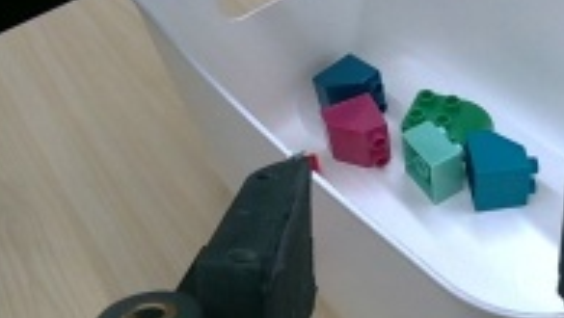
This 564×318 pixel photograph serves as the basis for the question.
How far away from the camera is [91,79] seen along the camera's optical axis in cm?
49.1

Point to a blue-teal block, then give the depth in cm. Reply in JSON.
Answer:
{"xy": [496, 166], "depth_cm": 31.3}

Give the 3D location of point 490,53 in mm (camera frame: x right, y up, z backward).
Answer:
(125, 63, -362)

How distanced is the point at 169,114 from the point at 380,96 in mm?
150

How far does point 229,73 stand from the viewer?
0.368 metres

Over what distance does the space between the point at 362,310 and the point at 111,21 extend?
14.80 inches

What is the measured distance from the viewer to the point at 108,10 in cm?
55.0

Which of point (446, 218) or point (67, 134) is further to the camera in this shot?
point (67, 134)

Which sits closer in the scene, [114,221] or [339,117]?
[339,117]

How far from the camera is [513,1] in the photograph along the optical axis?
0.329 m

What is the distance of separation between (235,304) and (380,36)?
35.5 centimetres

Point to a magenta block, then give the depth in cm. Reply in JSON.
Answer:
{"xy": [360, 125], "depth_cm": 35.4}

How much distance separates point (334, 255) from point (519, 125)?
19.1cm

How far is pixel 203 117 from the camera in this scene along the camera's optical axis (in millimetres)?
288

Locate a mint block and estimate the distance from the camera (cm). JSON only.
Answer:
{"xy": [432, 163], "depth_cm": 32.5}

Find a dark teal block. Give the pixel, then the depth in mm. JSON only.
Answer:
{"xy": [351, 79], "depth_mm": 377}

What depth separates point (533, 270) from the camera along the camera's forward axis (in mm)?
304

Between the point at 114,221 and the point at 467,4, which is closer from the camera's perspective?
the point at 467,4

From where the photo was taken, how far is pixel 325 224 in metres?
0.212

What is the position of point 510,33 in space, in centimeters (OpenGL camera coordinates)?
(13.0, 7.2, -34.1)

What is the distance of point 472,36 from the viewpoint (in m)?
0.367
